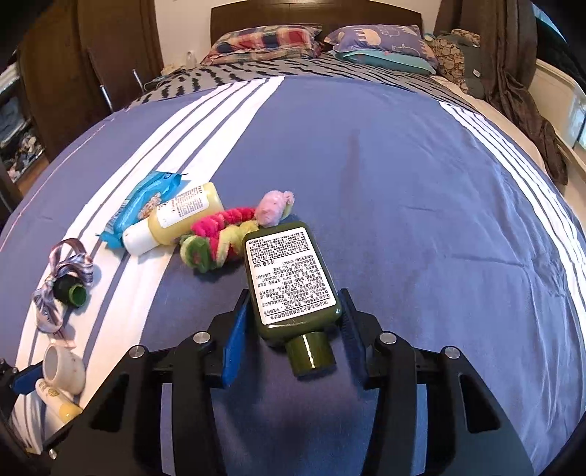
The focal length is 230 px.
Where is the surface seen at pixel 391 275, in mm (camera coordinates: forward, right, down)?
(134, 63, 21)

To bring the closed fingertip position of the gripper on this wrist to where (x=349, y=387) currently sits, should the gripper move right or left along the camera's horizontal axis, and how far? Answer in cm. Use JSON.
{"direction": "right", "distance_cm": 2.7}

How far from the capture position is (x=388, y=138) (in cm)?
25.8

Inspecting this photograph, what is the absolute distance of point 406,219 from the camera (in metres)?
0.17

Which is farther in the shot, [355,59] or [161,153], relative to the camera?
[355,59]

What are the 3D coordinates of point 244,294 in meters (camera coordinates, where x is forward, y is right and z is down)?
(0.114, -0.025, 0.027)

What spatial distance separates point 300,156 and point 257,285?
0.16m

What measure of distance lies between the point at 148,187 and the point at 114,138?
15.54 inches

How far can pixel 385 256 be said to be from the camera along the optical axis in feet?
0.47

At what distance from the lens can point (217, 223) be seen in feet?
0.45

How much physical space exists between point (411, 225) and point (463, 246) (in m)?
0.05

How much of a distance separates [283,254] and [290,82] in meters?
0.54

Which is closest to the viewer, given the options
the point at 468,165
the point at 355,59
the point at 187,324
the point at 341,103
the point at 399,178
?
the point at 187,324

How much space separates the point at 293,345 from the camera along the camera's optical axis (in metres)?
0.09

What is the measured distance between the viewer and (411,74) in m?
0.79

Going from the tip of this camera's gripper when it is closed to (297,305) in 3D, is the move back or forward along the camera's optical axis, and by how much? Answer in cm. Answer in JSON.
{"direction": "back", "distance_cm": 2.9}

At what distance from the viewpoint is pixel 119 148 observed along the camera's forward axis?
1.021ft

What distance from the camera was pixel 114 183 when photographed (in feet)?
0.75

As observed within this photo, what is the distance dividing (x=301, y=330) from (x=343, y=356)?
0.104 feet

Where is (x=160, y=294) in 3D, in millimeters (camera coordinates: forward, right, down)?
(130, -88, 35)

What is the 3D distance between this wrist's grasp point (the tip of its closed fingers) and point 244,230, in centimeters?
5.4

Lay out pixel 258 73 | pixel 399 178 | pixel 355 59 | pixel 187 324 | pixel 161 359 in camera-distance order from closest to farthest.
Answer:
pixel 161 359
pixel 187 324
pixel 399 178
pixel 258 73
pixel 355 59

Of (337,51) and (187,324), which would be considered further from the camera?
(337,51)

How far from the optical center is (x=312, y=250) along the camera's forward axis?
0.387 feet

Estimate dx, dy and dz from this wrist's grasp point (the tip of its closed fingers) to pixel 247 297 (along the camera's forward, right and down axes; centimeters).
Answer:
(-1.9, -2.4, -0.8)

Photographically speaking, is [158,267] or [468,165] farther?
[468,165]

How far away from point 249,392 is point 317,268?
0.07 meters
